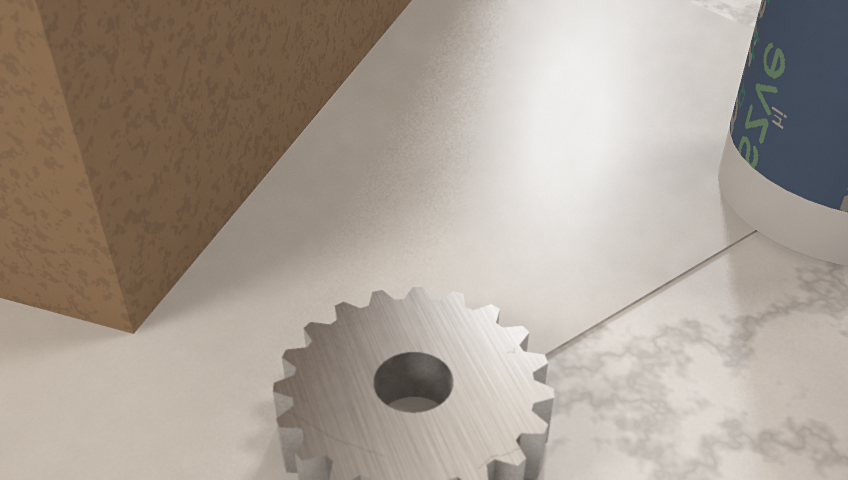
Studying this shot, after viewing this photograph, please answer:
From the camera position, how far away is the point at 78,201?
0.17m

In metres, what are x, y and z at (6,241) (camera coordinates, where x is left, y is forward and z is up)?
(0.089, 0.188, 0.000)

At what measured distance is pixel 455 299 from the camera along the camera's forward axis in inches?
7.19

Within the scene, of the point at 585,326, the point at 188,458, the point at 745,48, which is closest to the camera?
the point at 188,458

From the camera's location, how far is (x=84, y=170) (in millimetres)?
166

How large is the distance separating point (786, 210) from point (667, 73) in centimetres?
8.6

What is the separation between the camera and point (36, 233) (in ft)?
0.60

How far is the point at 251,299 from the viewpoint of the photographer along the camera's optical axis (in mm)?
202

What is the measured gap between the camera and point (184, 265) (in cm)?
20.8

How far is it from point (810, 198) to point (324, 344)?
11.8cm

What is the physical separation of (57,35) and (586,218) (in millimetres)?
131

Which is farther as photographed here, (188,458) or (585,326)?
(585,326)

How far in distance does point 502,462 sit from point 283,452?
1.59 inches

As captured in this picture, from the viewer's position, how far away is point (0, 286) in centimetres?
19.9

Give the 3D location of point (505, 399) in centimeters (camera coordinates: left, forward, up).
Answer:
(-1.5, 16.2, -2.9)

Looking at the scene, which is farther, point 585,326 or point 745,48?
point 745,48

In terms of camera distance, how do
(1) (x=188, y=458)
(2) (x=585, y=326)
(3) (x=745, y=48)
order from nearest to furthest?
(1) (x=188, y=458), (2) (x=585, y=326), (3) (x=745, y=48)

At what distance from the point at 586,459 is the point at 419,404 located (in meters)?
0.03

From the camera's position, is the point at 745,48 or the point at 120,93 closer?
the point at 120,93

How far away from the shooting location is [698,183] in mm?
237

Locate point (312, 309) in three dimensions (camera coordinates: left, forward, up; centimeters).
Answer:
(2.5, 19.9, -1.6)

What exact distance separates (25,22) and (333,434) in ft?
0.29

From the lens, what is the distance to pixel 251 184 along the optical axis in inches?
9.16
